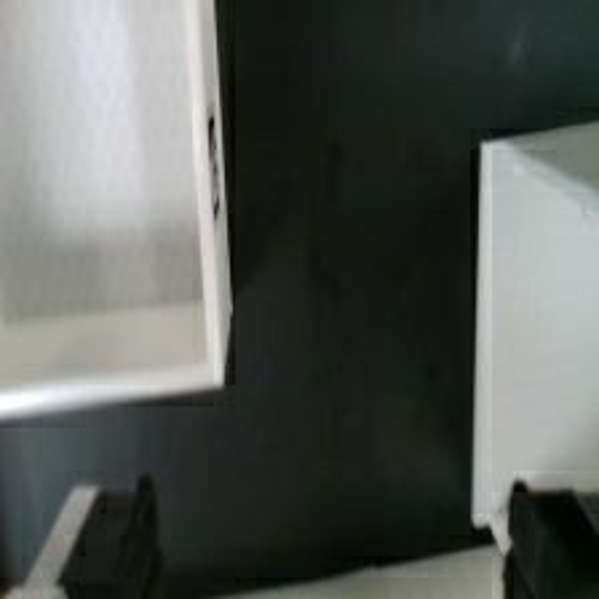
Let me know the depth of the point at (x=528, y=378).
Close to 21.4 centimetres.
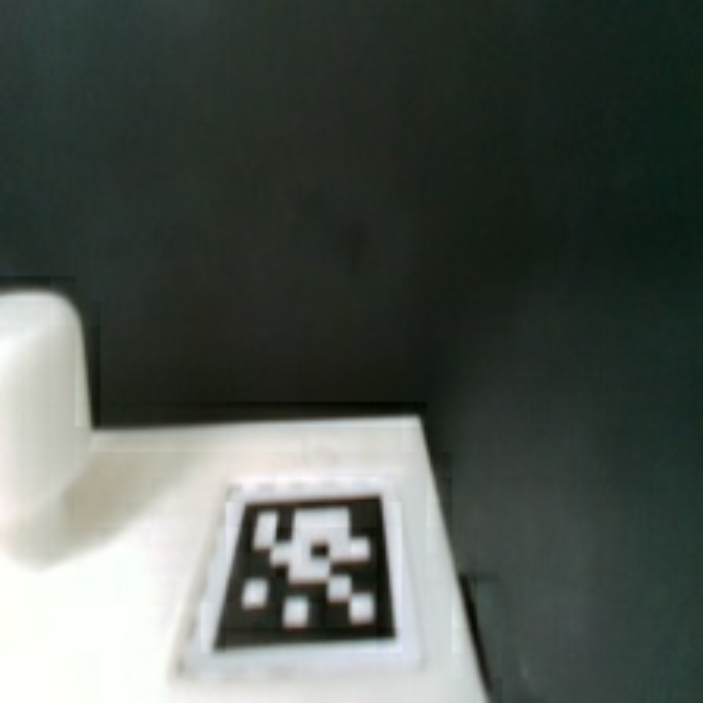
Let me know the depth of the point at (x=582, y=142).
Close to 9.2 centimetres.
